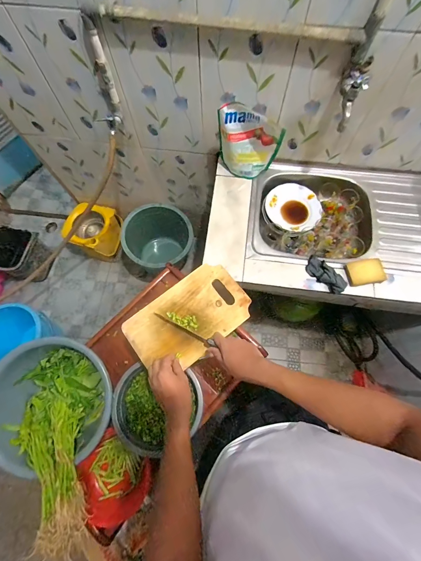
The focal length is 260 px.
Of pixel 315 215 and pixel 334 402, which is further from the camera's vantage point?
pixel 315 215

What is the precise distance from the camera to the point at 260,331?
141.9cm

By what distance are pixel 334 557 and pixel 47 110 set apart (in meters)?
1.27

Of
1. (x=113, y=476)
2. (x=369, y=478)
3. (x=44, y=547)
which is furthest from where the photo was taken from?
(x=113, y=476)

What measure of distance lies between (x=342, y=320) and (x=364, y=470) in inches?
44.16

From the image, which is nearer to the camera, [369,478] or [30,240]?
[369,478]

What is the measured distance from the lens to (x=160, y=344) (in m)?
0.61

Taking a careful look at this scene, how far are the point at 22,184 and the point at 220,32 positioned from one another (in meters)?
1.68

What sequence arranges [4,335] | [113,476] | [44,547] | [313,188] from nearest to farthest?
[44,547], [113,476], [313,188], [4,335]

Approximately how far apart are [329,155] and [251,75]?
0.37 m

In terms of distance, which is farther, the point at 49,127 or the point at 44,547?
the point at 49,127

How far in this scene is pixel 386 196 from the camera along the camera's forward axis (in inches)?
34.86

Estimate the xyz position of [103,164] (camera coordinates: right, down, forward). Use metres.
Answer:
(-0.462, -0.499, 1.109)

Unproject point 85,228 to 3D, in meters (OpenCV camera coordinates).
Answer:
(-0.719, -0.300, 1.475)

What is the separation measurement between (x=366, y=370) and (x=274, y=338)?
0.45 m

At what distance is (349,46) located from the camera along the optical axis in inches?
22.99

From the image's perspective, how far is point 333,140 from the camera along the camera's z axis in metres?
0.83

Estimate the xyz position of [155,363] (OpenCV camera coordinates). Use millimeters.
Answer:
(-120, 182, 561)

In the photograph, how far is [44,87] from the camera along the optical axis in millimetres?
829

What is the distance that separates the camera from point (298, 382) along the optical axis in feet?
1.41

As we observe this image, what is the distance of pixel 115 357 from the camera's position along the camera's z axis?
80.8cm

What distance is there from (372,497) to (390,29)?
847 millimetres

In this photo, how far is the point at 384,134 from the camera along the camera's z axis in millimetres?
796
